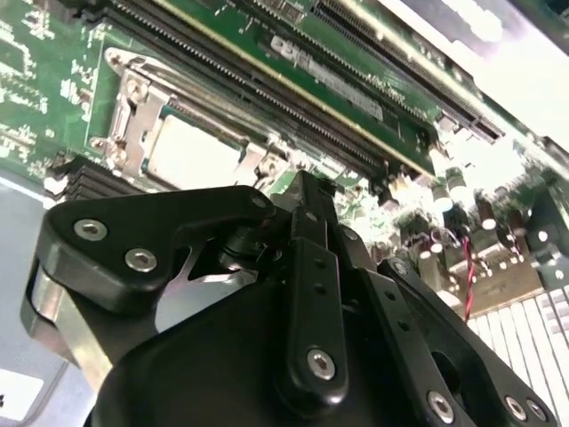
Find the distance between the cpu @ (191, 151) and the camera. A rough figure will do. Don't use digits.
seven inches
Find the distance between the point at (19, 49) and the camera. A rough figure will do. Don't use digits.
six inches
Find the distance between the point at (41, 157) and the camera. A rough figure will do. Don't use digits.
eight inches
